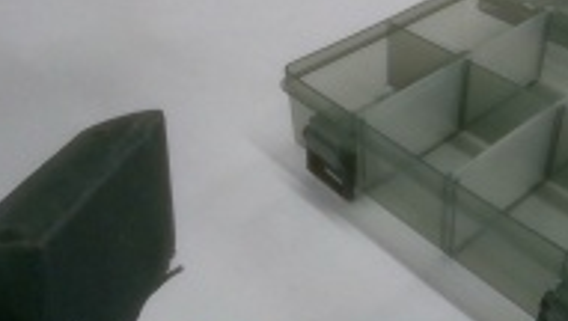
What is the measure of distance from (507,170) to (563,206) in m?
0.037

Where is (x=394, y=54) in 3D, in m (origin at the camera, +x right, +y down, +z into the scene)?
(0.054, -0.052, 0.311)

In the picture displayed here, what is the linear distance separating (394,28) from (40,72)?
20.2 centimetres

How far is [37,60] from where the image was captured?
0.385 metres

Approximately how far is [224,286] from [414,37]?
0.141 metres

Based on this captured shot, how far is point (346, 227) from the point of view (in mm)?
262

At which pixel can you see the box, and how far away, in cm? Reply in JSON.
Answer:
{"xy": [515, 156], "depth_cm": 23.8}

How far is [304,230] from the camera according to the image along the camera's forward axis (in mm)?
263

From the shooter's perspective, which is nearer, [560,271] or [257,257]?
[560,271]

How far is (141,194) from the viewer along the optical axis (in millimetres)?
86

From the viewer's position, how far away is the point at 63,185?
0.248 ft

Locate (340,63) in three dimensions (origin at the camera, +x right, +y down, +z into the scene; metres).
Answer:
(0.027, -0.045, 0.297)

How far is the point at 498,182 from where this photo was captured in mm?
240

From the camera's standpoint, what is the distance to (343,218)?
0.873ft

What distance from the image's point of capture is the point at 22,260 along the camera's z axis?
0.065 m

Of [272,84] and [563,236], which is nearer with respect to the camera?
[563,236]

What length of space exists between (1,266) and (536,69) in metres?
0.299

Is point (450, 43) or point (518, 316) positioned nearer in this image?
point (518, 316)
